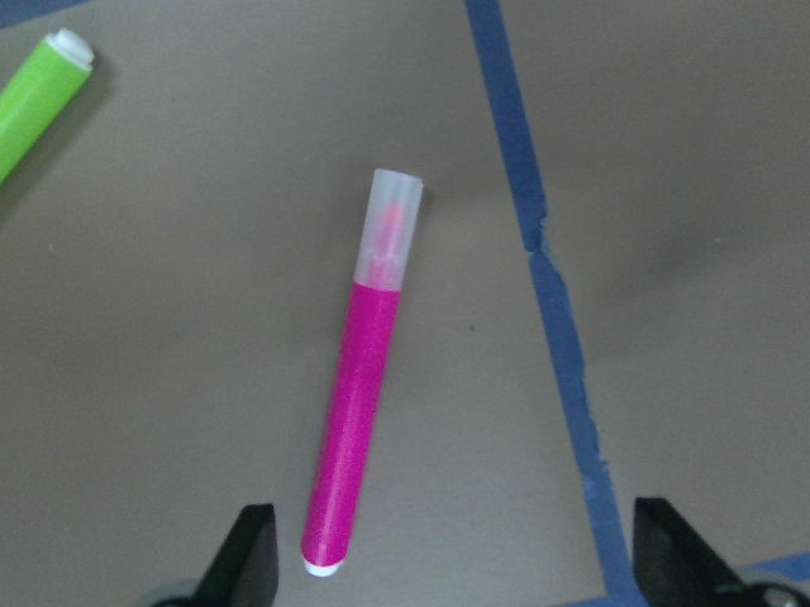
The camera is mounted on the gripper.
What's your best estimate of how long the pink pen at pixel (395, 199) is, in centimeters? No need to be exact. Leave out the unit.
13

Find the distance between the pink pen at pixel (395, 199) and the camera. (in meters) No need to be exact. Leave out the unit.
0.17

